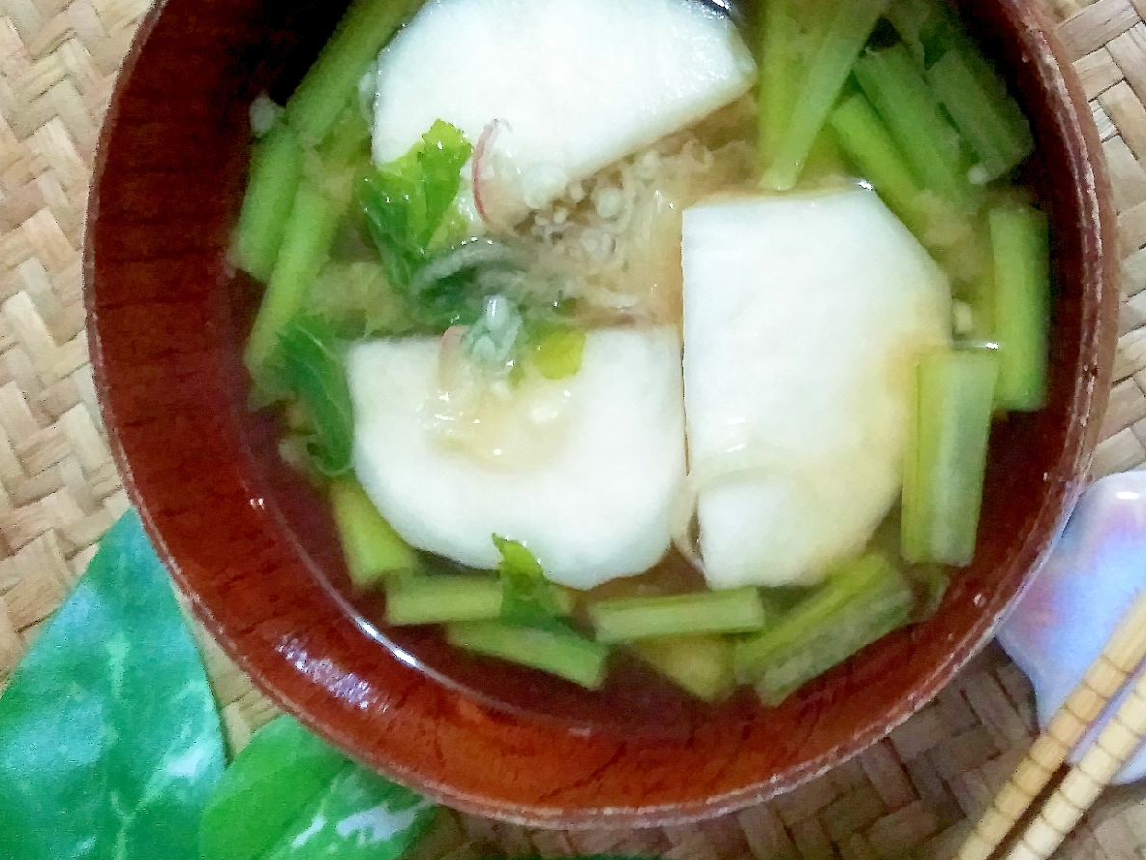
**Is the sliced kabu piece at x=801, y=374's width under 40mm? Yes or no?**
yes

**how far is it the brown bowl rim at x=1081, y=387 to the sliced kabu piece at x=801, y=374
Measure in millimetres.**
42mm

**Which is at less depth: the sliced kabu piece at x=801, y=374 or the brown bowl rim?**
the brown bowl rim

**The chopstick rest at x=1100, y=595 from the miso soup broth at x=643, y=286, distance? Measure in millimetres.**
70mm

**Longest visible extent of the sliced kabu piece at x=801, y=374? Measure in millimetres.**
48mm

